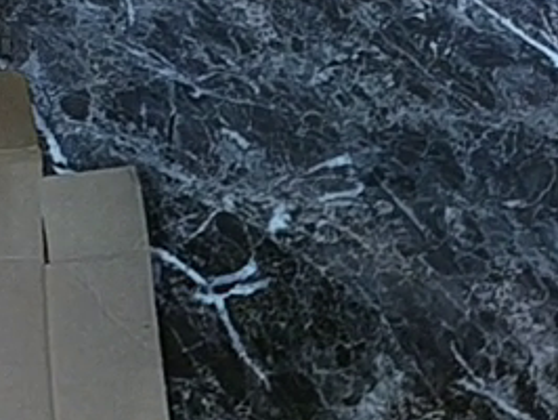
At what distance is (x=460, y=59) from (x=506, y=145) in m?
0.058

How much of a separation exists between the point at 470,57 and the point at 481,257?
12.2cm

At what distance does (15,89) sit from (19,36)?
6.9 cm

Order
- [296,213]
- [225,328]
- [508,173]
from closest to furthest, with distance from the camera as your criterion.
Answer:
[225,328] → [296,213] → [508,173]

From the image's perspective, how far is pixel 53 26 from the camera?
357 millimetres

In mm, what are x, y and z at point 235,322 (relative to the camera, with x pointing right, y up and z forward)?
(-19, -50, 316)

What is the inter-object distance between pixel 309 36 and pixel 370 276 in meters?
0.136

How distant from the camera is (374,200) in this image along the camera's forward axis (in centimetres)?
35.1

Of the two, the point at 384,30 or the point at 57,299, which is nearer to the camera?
the point at 57,299

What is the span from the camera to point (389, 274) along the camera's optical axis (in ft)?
1.104

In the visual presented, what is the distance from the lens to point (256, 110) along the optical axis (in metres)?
0.359

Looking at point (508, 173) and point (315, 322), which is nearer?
point (315, 322)

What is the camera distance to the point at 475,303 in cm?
33.8

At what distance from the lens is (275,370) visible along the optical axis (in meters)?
0.310

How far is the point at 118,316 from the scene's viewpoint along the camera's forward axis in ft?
1.010

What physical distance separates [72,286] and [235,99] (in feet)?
0.406

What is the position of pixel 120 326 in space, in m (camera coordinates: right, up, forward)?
(-0.069, -0.051, 0.306)

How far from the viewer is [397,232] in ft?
1.135

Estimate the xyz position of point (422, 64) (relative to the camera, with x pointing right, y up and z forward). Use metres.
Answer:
(0.079, 0.081, 0.388)

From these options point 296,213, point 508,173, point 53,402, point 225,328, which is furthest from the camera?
point 508,173

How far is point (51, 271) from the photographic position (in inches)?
12.21

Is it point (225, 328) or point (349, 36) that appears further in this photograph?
point (349, 36)

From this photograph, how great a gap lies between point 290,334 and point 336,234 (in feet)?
0.179
